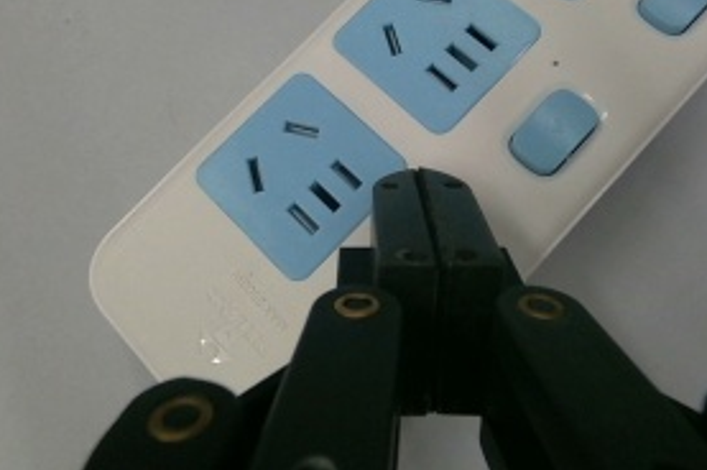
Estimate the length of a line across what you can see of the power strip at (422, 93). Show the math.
Physical size ≈ 6.8 cm
Edges: (339, 7), (559, 235)
Size in pixels = √((559 − 339)² + (235 − 7)²) = 317 px
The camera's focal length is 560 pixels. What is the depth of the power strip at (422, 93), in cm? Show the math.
Depth = focal length × physical size ÷ size in pixels = 560 × 6.8 ÷ 317 = 12.0 cm
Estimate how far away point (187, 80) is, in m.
0.16
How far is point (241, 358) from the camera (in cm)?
10.8
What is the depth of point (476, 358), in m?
0.07
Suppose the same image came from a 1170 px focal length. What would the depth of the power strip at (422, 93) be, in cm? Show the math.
Depth = focal length × physical size ÷ size in pixels = 1170 × 6.8 ÷ 317 = 25.1 cm
